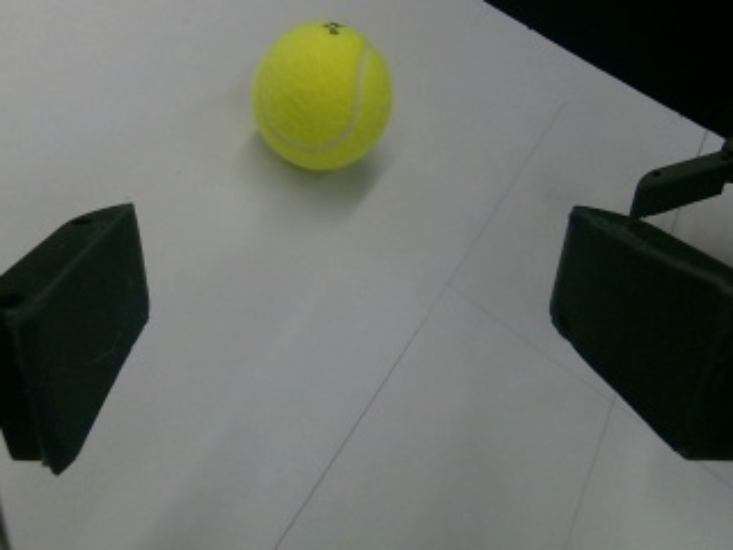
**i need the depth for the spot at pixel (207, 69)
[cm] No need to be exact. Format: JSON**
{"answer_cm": 27}

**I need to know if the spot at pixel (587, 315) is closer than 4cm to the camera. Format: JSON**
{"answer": false}

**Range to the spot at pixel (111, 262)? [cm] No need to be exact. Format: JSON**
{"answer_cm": 8}

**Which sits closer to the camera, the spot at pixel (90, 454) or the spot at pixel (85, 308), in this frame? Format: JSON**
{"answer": "spot at pixel (85, 308)"}

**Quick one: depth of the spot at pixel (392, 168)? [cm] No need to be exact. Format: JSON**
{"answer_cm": 28}

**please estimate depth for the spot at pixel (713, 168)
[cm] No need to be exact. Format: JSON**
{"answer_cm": 24}

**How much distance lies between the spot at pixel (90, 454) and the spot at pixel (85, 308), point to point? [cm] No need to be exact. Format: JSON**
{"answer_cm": 12}

